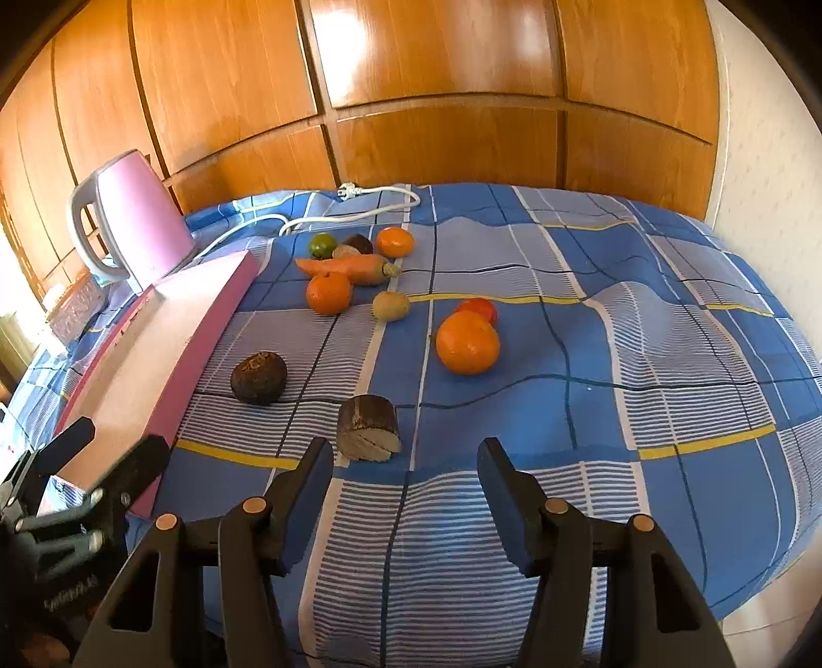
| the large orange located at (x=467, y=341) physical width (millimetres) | 42 |
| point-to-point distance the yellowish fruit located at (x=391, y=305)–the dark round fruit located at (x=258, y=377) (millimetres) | 111 |
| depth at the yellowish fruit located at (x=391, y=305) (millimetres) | 238 |
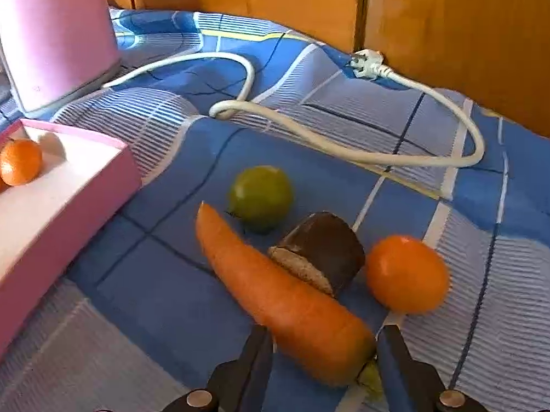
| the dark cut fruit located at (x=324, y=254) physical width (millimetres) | 34 |
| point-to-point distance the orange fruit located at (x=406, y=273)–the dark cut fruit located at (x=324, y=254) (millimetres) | 37 |
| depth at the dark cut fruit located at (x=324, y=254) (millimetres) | 138 |
